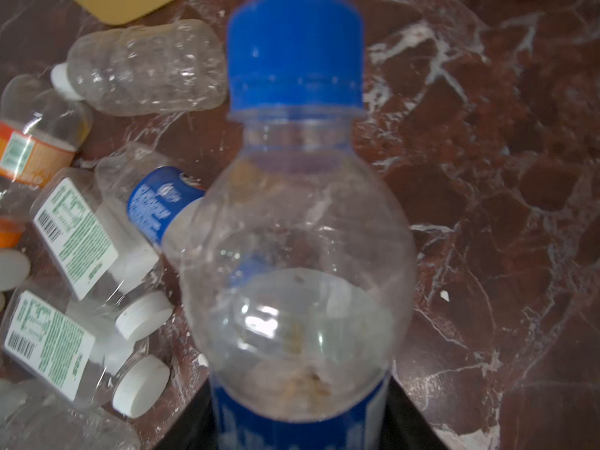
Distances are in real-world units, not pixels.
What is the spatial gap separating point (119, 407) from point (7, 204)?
210 mm

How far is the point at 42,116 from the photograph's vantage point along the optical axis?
23.3 centimetres

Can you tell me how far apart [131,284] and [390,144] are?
248 mm

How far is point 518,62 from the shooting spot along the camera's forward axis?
0.634 feet

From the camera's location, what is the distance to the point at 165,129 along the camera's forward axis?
258mm

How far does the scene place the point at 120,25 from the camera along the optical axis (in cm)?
28.6

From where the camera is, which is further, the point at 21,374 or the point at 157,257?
the point at 21,374

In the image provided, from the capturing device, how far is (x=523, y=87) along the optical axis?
19.1cm

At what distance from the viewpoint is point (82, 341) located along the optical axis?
0.676ft

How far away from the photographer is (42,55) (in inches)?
12.14

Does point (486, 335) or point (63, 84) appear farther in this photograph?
point (63, 84)

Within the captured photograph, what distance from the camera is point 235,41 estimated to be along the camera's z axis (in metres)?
0.066

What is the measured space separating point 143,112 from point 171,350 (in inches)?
7.84

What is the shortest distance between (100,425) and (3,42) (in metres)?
0.457

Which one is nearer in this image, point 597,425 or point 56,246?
point 597,425

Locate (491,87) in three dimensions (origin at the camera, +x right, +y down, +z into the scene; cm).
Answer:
(14.6, -9.8, 19.6)

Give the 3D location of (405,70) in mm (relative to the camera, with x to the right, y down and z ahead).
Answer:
(87, -119, 211)

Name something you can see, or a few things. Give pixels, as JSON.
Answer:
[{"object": "blue-capped bottle", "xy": [297, 253]}]
